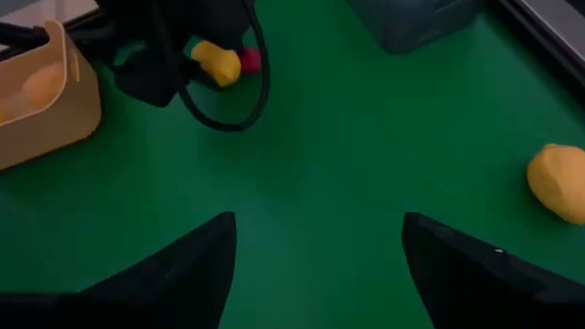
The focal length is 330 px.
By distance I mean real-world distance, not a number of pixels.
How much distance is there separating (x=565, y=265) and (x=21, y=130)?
1.780ft

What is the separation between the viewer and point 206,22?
10.31 inches

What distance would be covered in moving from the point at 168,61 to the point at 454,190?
285 millimetres

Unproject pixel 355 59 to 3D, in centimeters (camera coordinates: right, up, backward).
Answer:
(7.5, 12.4, -39.8)

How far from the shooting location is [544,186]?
0.28 m

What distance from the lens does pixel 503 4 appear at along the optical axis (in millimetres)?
379

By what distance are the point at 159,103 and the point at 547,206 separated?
354 millimetres

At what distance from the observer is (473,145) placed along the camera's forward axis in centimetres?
33.2

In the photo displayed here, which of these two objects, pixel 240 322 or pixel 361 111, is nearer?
pixel 240 322

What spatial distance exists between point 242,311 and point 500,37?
40.3 centimetres

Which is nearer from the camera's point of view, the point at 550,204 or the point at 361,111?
the point at 550,204

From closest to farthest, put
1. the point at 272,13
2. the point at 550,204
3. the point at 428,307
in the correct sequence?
the point at 428,307 → the point at 550,204 → the point at 272,13

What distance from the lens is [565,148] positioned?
28.2cm

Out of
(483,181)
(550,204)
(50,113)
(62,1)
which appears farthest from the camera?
(62,1)

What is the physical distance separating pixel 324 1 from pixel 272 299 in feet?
1.23

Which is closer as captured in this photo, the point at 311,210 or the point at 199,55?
the point at 311,210

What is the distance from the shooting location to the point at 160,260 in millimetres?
72

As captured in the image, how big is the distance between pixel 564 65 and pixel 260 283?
0.37m

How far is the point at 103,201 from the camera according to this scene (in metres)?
0.38

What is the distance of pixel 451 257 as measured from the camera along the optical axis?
0.260 feet

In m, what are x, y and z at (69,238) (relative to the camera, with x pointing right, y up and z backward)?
(-0.249, -0.083, -0.368)

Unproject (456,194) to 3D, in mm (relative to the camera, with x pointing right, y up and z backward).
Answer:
(157, -29, -316)

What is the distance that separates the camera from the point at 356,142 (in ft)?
1.17
